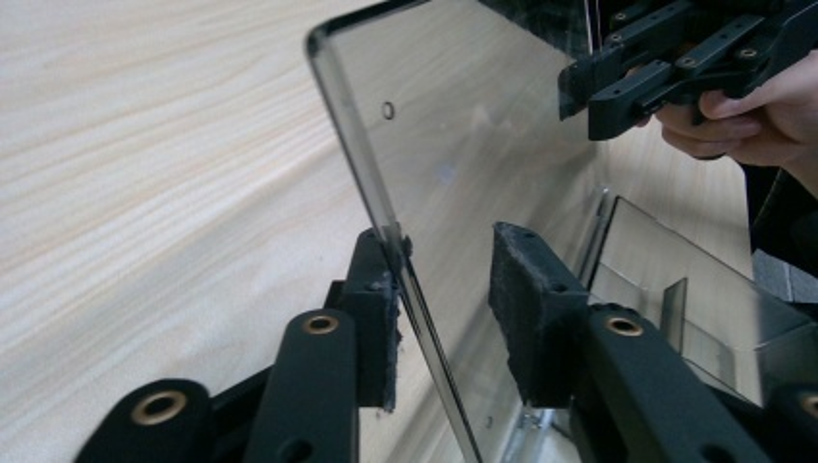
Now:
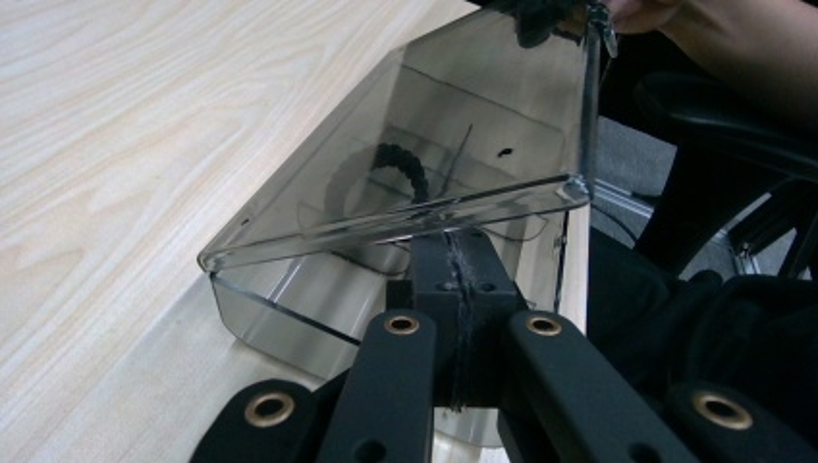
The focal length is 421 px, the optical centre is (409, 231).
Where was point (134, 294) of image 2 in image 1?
hidden
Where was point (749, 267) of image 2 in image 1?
out of view
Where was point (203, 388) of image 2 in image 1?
out of view
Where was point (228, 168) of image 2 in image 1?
hidden
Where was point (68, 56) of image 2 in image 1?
[241, 94]
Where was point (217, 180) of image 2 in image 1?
hidden
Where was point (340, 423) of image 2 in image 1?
on the gripper
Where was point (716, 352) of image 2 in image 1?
out of view
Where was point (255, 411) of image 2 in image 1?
on the gripper
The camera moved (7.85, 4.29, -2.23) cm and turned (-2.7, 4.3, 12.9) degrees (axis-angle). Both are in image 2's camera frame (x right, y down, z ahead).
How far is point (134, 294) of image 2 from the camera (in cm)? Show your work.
Match in image 1: hidden, so can't triangulate
Depth ≈ 17.9 cm
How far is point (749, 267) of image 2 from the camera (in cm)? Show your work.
Match in image 1: out of view, so can't triangulate
Depth ≈ 130.7 cm
